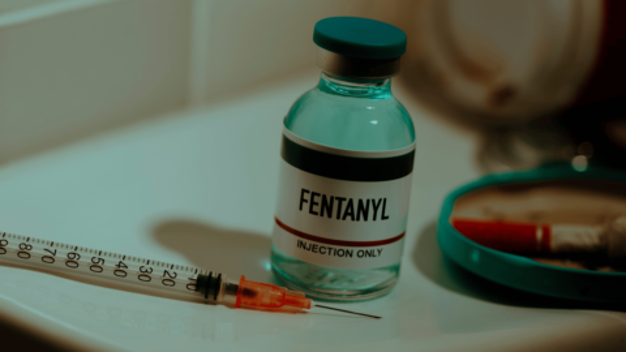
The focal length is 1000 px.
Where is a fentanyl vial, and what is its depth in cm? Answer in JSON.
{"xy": [344, 168], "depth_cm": 22.3}
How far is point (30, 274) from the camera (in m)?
0.227
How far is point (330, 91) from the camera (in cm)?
23.4
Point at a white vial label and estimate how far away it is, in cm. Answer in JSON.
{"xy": [342, 205], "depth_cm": 22.6}
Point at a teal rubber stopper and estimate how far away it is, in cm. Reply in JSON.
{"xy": [360, 38], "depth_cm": 21.9}
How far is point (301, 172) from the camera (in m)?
0.228
